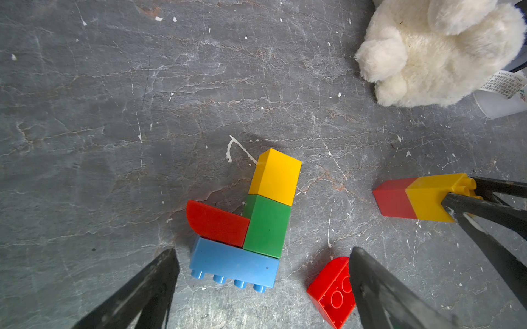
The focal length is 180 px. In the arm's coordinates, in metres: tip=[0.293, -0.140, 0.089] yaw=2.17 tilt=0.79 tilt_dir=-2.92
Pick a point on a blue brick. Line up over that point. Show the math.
Blue brick: pixel (233, 264)
Spot straight below the gripper: (242, 245)
Error right in the image ≈ -0.006 m
Error up in the image ≈ -0.012 m
Image right, in the arm's axes = (cos(yaw), sin(yaw)) = (cos(2.17), sin(2.17)) = (-0.564, 0.826)
Image up, in the arm's axes = (-sin(yaw), cos(yaw)) = (-0.826, -0.564)
Move = error right * image right + error up * image up = -0.006 * (-0.564, 0.826) + (-0.012) * (-0.826, -0.564) = (0.013, 0.002) m
Target = tip + move = (0.293, -0.140) + (0.013, 0.002) = (0.306, -0.138) m
Length of the move = sqrt(0.013^2 + 0.002^2) = 0.013 m
Already lined up (within 0.02 m)? 0.013 < 0.02, so yes
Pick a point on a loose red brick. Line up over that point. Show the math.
Loose red brick: pixel (330, 291)
Spot straight below the gripper: (242, 245)
Error right in the image ≈ 0.086 m
Error up in the image ≈ -0.043 m
Image right, in the arm's axes = (cos(yaw), sin(yaw)) = (cos(2.17), sin(2.17)) = (-0.564, 0.826)
Image up, in the arm's axes = (-sin(yaw), cos(yaw)) = (-0.826, -0.564)
Move = error right * image right + error up * image up = 0.086 * (-0.564, 0.826) + (-0.043) * (-0.826, -0.564) = (-0.013, 0.095) m
Target = tip + move = (0.293, -0.140) + (-0.013, 0.095) = (0.280, -0.045) m
Length of the move = sqrt((-0.013)^2 + 0.095^2) = 0.096 m
Already lined up (within 0.02 m)? 0.096 >= 0.02, so no
